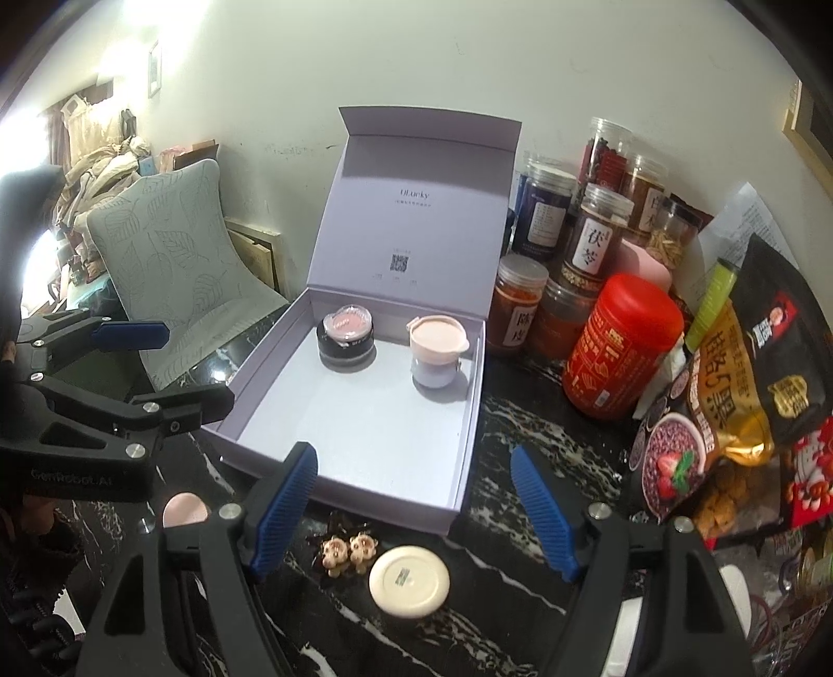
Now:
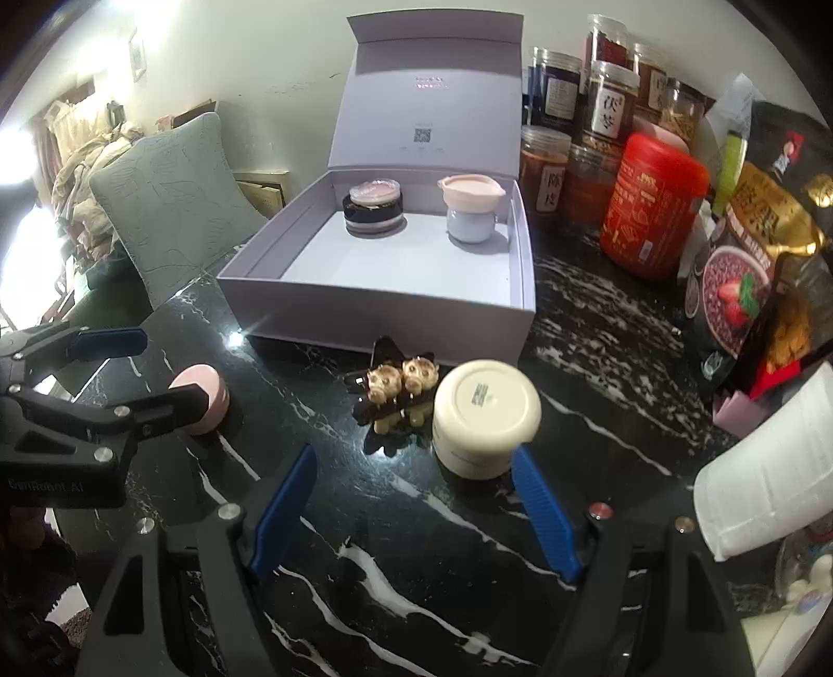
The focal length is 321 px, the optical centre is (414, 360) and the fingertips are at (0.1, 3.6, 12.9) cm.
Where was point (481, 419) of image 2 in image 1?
[400, 595]
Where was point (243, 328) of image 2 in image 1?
[224, 461]
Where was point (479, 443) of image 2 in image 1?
[397, 612]
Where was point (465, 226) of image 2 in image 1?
[427, 374]
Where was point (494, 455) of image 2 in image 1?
[409, 618]
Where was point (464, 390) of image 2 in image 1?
[390, 573]
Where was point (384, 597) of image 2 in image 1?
out of view
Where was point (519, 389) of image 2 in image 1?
[433, 574]
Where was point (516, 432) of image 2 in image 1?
[425, 606]
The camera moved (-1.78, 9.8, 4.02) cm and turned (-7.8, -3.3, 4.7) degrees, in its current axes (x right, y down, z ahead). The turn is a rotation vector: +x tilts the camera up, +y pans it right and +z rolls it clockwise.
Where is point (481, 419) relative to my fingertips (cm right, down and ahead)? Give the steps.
Same point in image 1: (400, 595)
Lens distortion: too large to triangulate
Estimated depth ≈ 14.0 cm
Right of the camera = (x - centre x) · depth / focal length = (481 - 414) · 14.0 / 321 = 2.9 cm
Down from the camera = (y - centre y) · depth / focal length = (419 - 360) · 14.0 / 321 = 2.6 cm
From the fingertips = (right, down, depth) - fingertips = (2.9, 2.6, 14.0) - (0.1, 3.6, 12.9) = (2.8, -1.0, 1.1) cm
Between the fingers? maybe
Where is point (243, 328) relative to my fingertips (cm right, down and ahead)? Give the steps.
Same point in image 1: (224, 461)
Lens distortion: too large to triangulate
Estimated depth ≈ 23.6 cm
Right of the camera ≈ -14.0 cm
Down from the camera ≈ -2.6 cm
From the fingertips = (right, down, depth) - fingertips = (-14.0, -2.6, 23.6) - (0.1, 3.6, 12.9) = (-14.1, -6.2, 10.7) cm
Between the fingers? no
